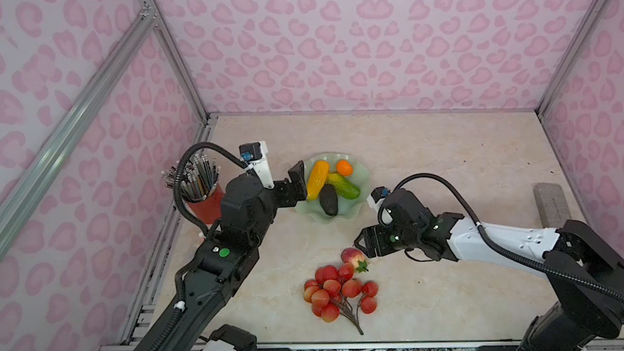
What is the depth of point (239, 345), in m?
0.64
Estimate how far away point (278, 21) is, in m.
1.01
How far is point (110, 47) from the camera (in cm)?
81.9
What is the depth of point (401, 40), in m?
1.06
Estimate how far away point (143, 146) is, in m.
0.95
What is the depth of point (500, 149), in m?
1.14
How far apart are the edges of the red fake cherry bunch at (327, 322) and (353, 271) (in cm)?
12.1
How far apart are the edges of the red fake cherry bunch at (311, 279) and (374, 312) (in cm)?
16.4
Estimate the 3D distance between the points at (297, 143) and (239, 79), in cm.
28.3
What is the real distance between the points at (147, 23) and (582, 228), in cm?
102.8
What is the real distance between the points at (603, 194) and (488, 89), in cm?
45.9
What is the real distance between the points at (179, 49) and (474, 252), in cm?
98.1
